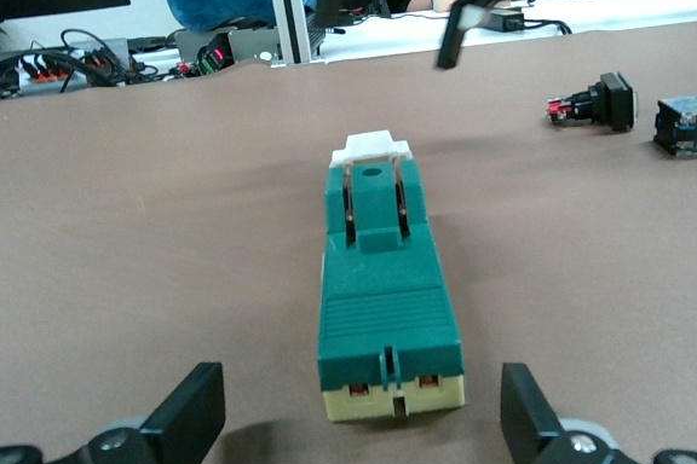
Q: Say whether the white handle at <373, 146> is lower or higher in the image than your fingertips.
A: In the image, the white handle at <373, 146> appears higher than the fingertips.
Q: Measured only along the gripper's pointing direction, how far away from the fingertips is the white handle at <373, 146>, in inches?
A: 2.8 inches from the fingertips.
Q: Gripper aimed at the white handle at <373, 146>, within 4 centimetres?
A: no
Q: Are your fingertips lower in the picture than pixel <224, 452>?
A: No.
